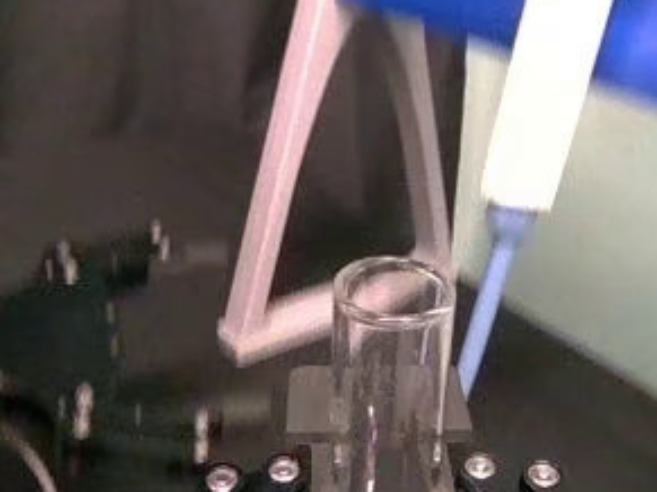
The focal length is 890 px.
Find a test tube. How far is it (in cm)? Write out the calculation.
Pixel: (384, 341)
Endpoints: (331, 415), (442, 420)
Span in pixels = √((442 − 331)² + (420 − 415)²) = 111 px
Actual span ≈ 1.7 cm
Depth = focal length × actual span ÷ span in pixels = 890 × 1.7 ÷ 111 = 13.6 cm
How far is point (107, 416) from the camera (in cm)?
31.7
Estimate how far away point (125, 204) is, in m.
0.672
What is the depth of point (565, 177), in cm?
88.1
